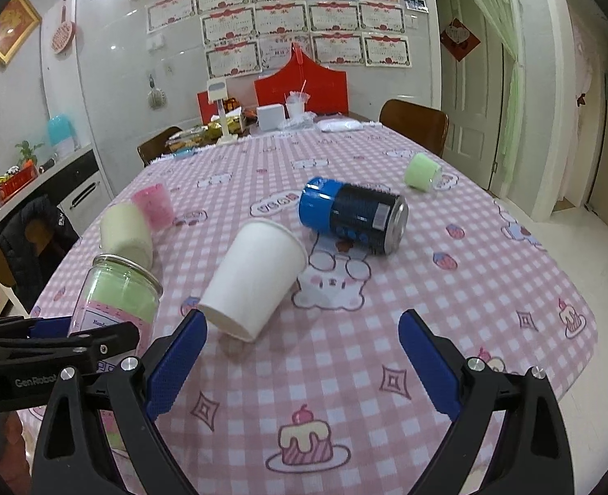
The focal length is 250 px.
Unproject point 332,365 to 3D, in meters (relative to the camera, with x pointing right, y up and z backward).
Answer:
(0.022, -0.090, -0.177)

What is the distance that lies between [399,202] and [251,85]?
1191 mm

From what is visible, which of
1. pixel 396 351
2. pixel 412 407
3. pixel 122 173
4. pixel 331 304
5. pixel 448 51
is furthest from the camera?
pixel 448 51

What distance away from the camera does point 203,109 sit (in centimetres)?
97.6

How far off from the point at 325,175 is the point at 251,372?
36.9cm

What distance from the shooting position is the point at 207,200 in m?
0.424

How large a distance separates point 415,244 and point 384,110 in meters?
0.931

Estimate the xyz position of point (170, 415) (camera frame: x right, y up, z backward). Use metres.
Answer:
(-0.104, -0.132, -0.144)

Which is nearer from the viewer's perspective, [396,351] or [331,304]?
[396,351]

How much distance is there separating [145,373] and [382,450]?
148 millimetres

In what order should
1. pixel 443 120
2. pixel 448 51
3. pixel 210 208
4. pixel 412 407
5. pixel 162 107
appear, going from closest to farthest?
pixel 412 407 → pixel 210 208 → pixel 443 120 → pixel 162 107 → pixel 448 51

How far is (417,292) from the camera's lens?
8.75 inches

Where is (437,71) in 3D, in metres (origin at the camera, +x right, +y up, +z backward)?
(0.804, 1.041, -1.082)

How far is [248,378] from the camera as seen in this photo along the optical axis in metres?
0.173

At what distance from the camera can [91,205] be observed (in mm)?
1058

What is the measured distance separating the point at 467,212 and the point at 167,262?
16.97 inches

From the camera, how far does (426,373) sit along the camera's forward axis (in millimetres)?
83

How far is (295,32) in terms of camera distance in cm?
91.8

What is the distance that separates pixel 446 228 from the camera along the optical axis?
295 mm

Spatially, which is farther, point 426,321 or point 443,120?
point 443,120

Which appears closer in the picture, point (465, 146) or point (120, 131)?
point (120, 131)

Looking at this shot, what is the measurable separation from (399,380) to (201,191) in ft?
1.509

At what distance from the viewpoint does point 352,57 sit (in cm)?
103.1
